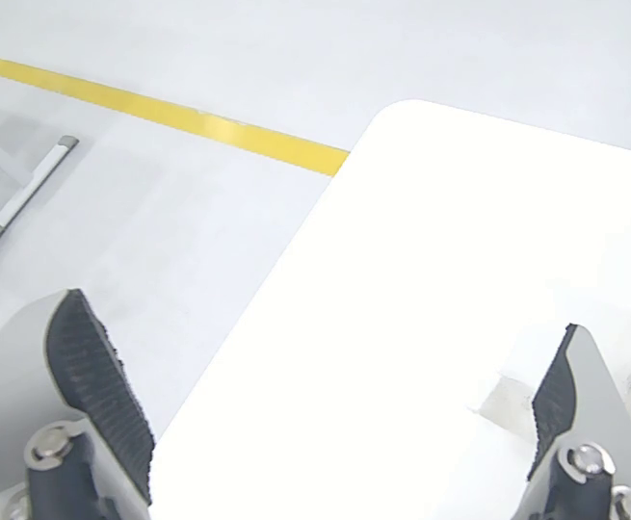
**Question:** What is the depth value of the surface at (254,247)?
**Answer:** About 1.32 m.

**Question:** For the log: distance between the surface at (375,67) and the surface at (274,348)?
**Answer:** About 1.30 m.

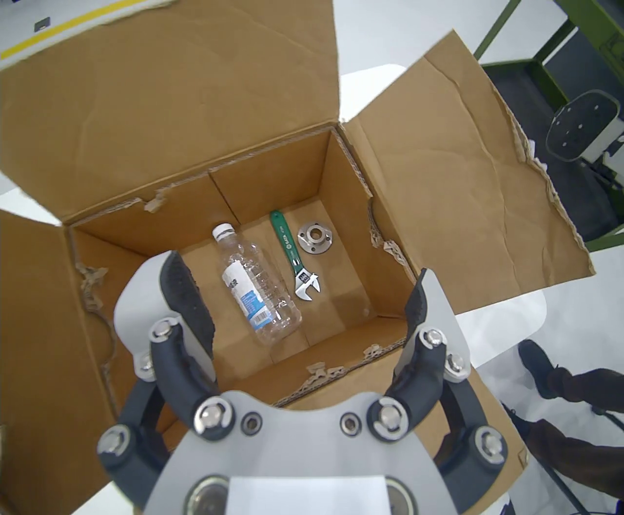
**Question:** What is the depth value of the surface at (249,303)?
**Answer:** About 0.30 m.

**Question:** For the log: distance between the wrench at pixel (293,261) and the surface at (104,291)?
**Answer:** About 0.24 m.

